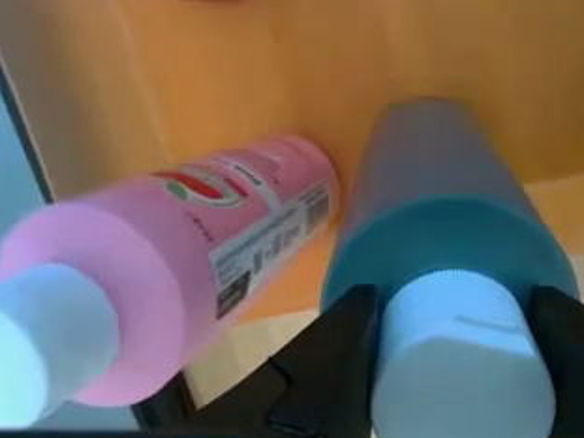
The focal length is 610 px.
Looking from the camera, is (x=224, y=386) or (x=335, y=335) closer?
(x=335, y=335)

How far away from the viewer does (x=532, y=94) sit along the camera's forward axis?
22.5 cm

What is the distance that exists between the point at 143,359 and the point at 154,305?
0.01m

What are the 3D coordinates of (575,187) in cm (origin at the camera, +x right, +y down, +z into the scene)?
(11.3, -1.3, 22.8)

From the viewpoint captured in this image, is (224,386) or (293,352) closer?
(293,352)

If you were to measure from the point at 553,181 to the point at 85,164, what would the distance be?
210 mm

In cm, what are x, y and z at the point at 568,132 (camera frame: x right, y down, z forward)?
(10.8, -3.4, 22.4)

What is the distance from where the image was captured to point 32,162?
11.77 inches

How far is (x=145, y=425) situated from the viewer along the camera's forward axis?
12.10 inches

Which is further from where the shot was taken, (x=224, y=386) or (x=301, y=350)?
(x=224, y=386)

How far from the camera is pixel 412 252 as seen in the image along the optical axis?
0.338 feet

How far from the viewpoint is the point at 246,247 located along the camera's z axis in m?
0.17

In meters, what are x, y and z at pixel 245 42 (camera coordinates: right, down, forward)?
(-0.019, -0.074, 0.260)

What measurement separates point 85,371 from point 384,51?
0.17 metres

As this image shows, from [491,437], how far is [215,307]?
0.08 metres

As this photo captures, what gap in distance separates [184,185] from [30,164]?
158 mm

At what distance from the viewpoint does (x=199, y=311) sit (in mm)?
146

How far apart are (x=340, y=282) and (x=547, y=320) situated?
36 mm

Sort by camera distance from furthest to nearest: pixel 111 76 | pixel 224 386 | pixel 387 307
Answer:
1. pixel 224 386
2. pixel 111 76
3. pixel 387 307

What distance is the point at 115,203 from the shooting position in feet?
0.48

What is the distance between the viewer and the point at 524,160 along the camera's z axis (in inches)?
9.17

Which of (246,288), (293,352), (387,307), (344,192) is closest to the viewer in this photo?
(293,352)

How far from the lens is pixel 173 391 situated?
30.8 centimetres
